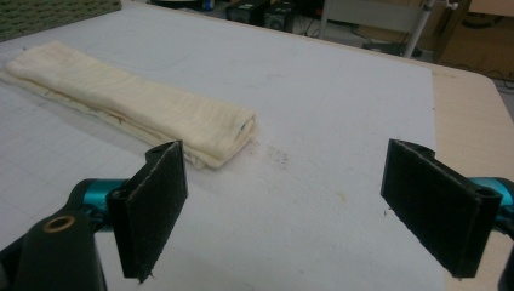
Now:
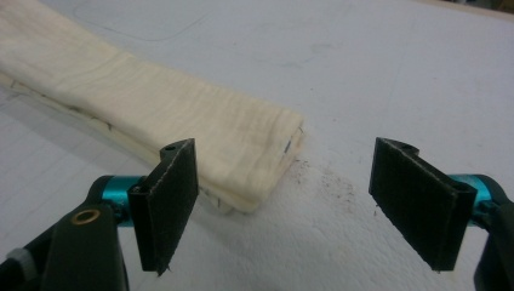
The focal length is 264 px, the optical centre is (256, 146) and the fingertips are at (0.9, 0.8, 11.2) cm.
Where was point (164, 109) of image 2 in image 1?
[163, 107]
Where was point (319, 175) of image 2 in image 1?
[265, 149]
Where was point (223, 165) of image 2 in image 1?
[201, 138]
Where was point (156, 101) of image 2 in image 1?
[157, 102]
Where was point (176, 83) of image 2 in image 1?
[171, 93]
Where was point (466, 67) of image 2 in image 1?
[373, 89]
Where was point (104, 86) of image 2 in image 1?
[122, 93]
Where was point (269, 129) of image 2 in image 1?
[232, 118]
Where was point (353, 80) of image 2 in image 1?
[294, 96]
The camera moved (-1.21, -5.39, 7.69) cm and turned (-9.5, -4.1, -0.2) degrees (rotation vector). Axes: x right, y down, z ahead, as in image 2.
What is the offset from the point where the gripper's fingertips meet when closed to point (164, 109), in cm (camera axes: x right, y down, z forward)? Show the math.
Same point in image 1: (163, 107)
Lens distortion: small
Without the rotation = (163, 107) rotated by (9.5, 4.1, 0.2) degrees = (181, 62)
Disparity in y = 62 - 109 = -47 px
Pixels from centre = 62 - 146 = -84 px
Depth = (focal length × move down - pixels from centre × move ahead) / disparity = (264 × (-5.39) - (-84) × 7.69) / (-47) = (-1422.96 - (-645.96)) / (-47) = -777 / (-47) = 16.5 cm
Right of the camera = (x - centre x) × depth / focal length = (164 - 256) × 16.5 / 264 = -5.8 cm
Down from the camera = (y - centre y) × depth / focal length = (109 - 146) × 16.5 / 264 = -2.3 cm
From the fingertips = (right, down, depth) - fingertips = (-5.8, -2.3, 16.5) - (0.9, 0.8, 11.2) = (-6.7, -3.1, 5.3) cm
Between the fingers? no
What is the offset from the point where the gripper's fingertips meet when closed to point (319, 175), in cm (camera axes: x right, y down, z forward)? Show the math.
Same point in image 1: (265, 149)
Lens distortion: small
Without the rotation = (265, 149) rotated by (9.5, 4.1, 0.2) degrees = (284, 105)
Disparity in y = 105 - 175 = -70 px
Pixels from centre = 105 - 146 = -41 px
Depth = (focal length × move down - pixels from centre × move ahead) / disparity = (264 × (-5.39) - (-41) × 7.69) / (-70) = (-1422.96 - (-315.29)) / (-70) = -1107.67 / (-70) = 15.8 cm
Right of the camera = (x - centre x) × depth / focal length = (319 - 256) × 15.8 / 264 = 3.8 cm
Down from the camera = (y - centre y) × depth / focal length = (175 - 146) × 15.8 / 264 = 1.7 cm
From the fingertips = (right, down, depth) - fingertips = (3.8, 1.7, 15.8) - (0.9, 0.8, 11.2) = (2.9, 0.9, 4.6) cm
Between the fingers? no
